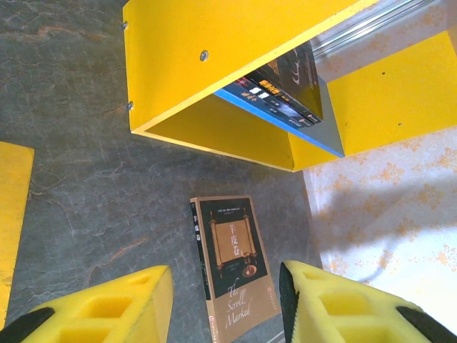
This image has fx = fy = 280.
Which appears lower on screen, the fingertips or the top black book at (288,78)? In the image, the fingertips appear lower than the top black book at (288,78).
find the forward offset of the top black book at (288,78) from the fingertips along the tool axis 29cm ahead.
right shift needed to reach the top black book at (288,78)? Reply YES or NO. YES
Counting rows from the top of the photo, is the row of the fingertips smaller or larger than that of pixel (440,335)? The row number is smaller for the fingertips.
